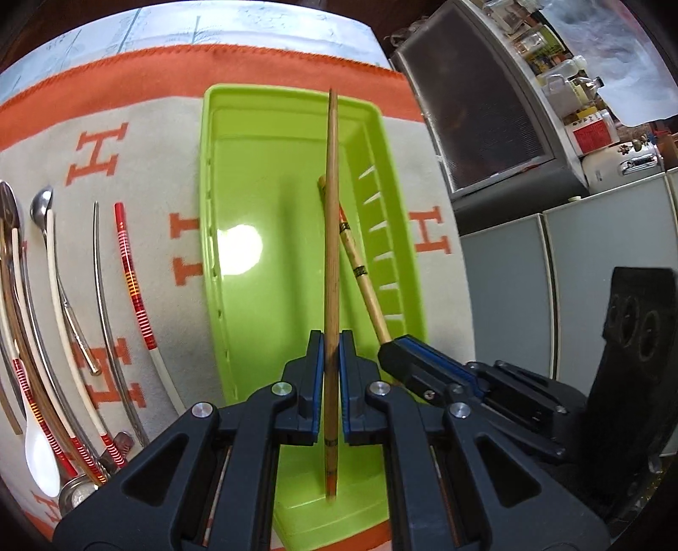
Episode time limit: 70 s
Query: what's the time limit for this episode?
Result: 70 s
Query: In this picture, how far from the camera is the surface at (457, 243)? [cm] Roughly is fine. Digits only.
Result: 22
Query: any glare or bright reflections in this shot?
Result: Yes, one bright spot
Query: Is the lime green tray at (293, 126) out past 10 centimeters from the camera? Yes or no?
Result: yes
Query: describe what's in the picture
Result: Black grippers are over a green plastic tray with wooden sticks, on an orange and white cloth with spoons and chopsticks laid out to the left.
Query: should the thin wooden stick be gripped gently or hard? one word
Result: Gently
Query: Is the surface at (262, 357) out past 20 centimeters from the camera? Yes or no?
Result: no
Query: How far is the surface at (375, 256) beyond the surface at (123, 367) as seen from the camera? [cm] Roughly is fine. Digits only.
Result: 6
